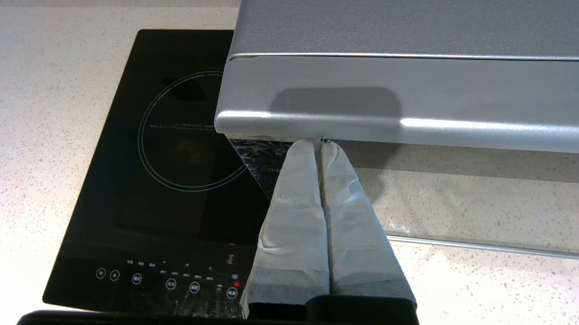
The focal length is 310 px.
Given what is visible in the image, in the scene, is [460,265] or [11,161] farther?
[11,161]

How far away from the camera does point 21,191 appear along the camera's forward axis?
17.26 inches

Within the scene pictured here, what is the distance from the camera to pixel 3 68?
1.770ft

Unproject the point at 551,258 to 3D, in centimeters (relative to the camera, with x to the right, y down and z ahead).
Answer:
(26.7, 9.8, 31.8)

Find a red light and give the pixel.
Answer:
(236, 284)

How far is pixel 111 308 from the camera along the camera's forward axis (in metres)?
0.35

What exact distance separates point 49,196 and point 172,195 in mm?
191

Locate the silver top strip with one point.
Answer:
(409, 95)

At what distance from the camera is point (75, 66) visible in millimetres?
517

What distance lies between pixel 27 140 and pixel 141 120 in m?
0.19

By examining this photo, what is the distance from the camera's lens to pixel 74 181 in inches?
17.04

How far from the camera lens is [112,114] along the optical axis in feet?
1.52

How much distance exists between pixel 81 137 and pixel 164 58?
173 millimetres

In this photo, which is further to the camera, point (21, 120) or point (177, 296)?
point (21, 120)

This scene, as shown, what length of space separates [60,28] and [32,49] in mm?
62

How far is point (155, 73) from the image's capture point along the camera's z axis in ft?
1.57

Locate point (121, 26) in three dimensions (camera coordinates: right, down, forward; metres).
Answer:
(-0.290, -0.234, 0.530)

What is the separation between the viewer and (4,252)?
406mm
